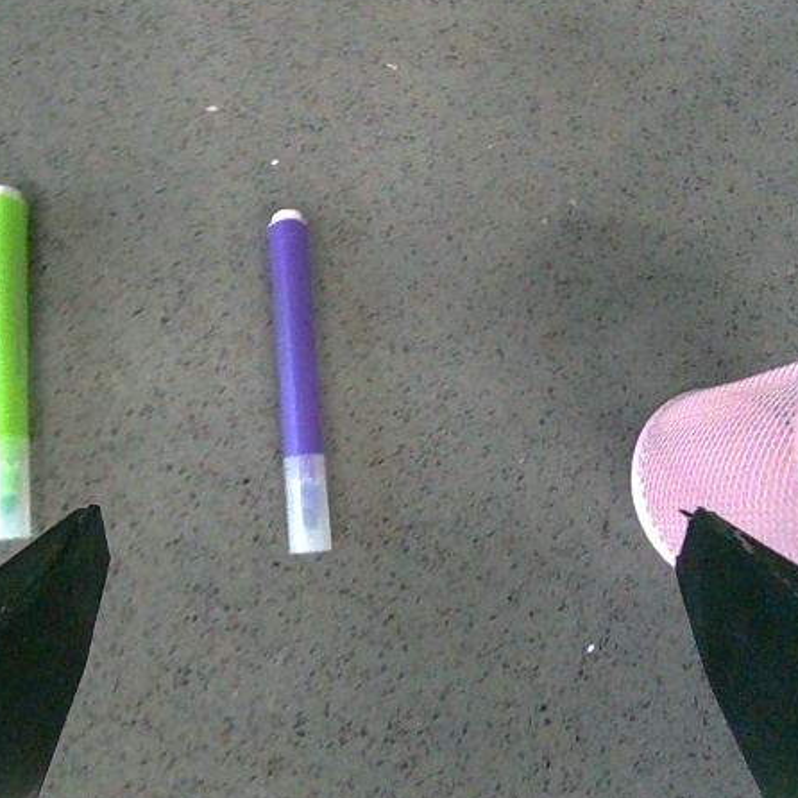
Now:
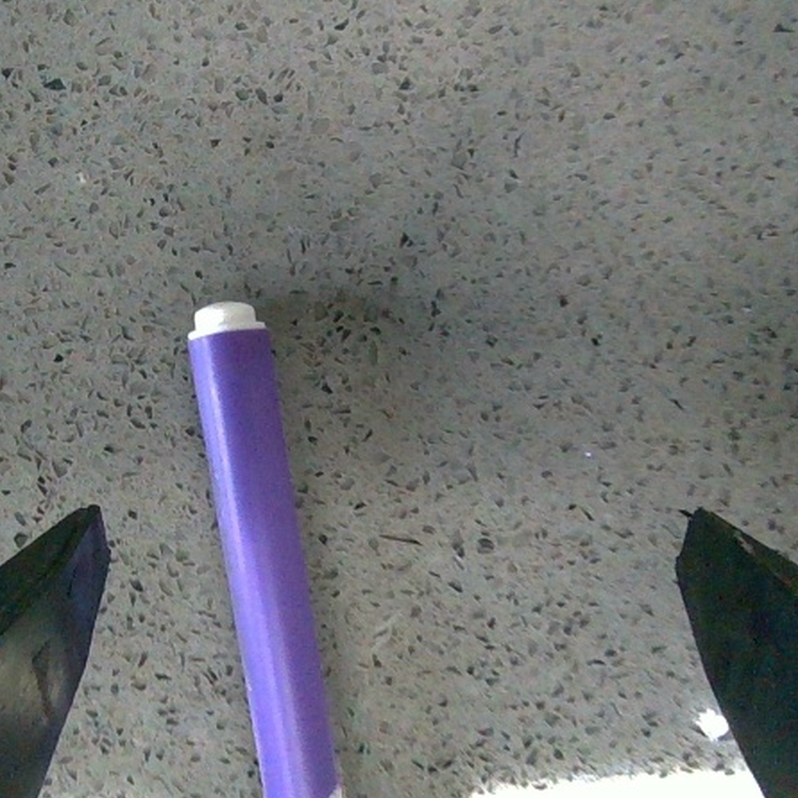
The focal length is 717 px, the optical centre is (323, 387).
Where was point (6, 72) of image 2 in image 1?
[187, 96]
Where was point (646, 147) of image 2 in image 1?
[492, 170]
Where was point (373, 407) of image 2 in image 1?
[356, 270]
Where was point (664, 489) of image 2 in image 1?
[498, 324]
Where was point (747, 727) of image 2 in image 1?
on the gripper
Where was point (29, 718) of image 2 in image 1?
on the gripper
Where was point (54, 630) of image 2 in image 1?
on the gripper
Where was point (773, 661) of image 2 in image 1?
on the gripper
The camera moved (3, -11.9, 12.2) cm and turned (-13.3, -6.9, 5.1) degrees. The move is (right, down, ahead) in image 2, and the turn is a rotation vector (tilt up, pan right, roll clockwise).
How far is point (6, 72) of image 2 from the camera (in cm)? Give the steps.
In image 1: (187, 96)
Lens distortion: small
With the camera's turn undone = (187, 96) rotated by (13.3, 6.9, -5.1) degrees = (227, -102)
Parallax in x = 227 - 6 = 221 px
Pixels from centre = 227 - 323 = -96 px
Depth = (focal length * move right - pixels from centre * move ahead) / parallax = (717 * 3 - (-96) * 12.2) / 221 = (2151 - (-1171.2)) / 221 = 3322.2 / 221 = 15.0 cm
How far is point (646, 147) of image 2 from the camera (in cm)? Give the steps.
In image 1: (492, 170)
Lens distortion: small
With the camera's turn undone = (492, 170) rotated by (13.3, 6.9, -5.1) degrees = (580, -64)
Parallax in y = -64 - 147 = -211 px
Pixels from centre = -64 - 387 = -451 px
Depth = (focal length * move down - pixels from centre * move ahead) / parallax = (717 * (-11.9) - (-451) * 12.2) / (-211) = (-8532.3 - (-5502.2)) / (-211) = -3030.1 / (-211) = 14.4 cm
